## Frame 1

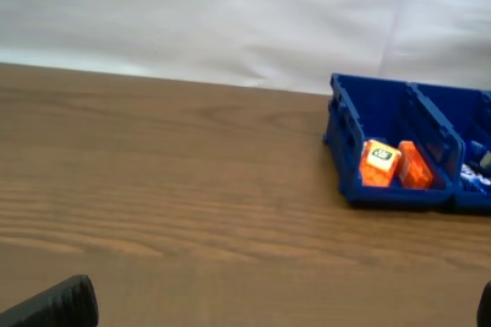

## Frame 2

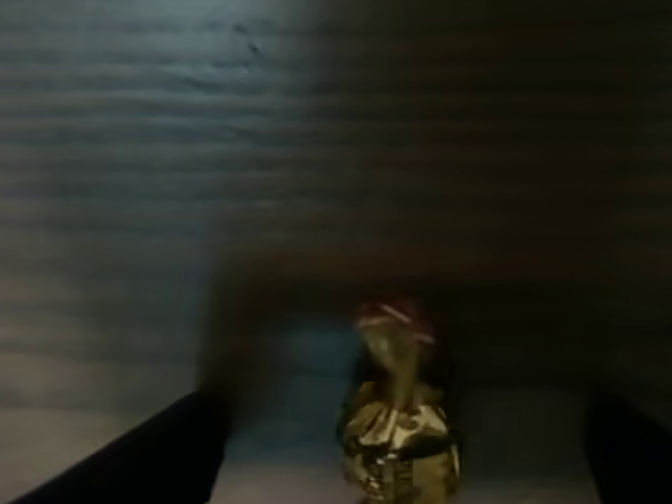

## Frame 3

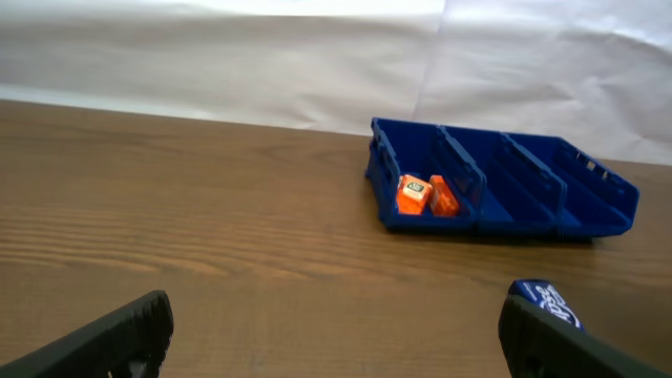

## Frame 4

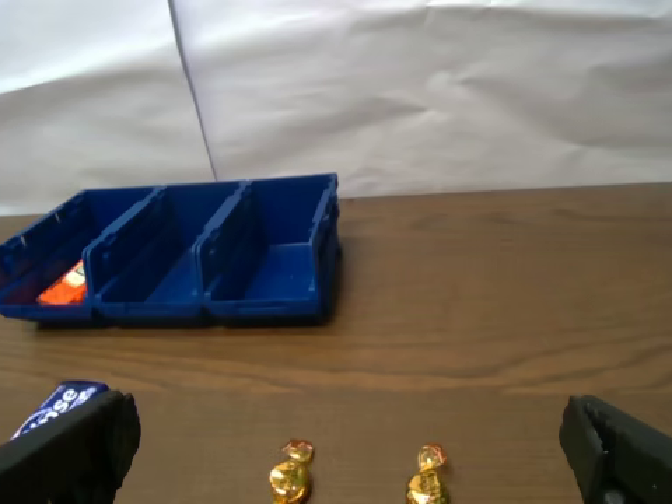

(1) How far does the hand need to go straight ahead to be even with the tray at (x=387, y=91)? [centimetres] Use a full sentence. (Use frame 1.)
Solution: The fingertips would come level with the tray at (x=387, y=91) after a forward move of 40.5 cm.
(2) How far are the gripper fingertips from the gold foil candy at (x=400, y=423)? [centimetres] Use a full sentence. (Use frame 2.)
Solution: The distance separating the gold foil candy at (x=400, y=423) from the fingertips is 1.8 cm.
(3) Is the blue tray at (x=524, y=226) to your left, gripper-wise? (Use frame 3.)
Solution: no
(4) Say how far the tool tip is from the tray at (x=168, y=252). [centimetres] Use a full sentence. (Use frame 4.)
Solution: From the end effector fingertips to the tray at (x=168, y=252) it is 44.4 cm.
